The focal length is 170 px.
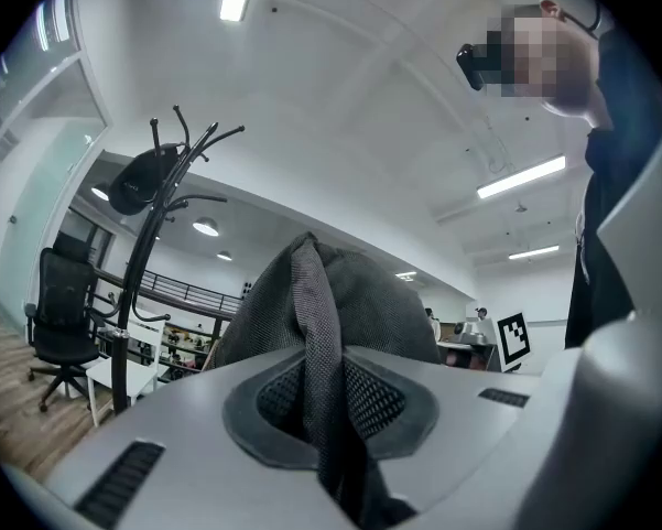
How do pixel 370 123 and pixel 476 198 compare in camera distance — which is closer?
pixel 370 123

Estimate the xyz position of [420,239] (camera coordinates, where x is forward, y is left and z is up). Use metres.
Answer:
(2.759, -1.596, 0.451)

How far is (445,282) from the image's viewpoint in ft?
10.001

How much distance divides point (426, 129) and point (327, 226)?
2.069 m

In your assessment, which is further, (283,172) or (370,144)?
(370,144)

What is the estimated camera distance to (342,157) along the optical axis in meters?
2.187

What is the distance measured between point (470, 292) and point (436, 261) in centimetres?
222.6

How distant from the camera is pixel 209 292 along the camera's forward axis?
547.8 cm

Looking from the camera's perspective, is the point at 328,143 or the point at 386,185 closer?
the point at 328,143

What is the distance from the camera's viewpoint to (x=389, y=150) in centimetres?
224.1

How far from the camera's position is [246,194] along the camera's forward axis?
1.444 m

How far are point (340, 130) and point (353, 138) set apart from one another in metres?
0.220

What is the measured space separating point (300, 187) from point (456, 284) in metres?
3.890

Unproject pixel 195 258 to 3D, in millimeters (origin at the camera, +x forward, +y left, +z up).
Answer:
(4952, 4832, 228)

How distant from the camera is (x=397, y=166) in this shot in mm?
2492

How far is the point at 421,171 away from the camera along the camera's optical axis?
2.457 metres

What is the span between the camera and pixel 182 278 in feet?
15.337

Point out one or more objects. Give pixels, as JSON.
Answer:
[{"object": "mesh strap", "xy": [311, 313]}]
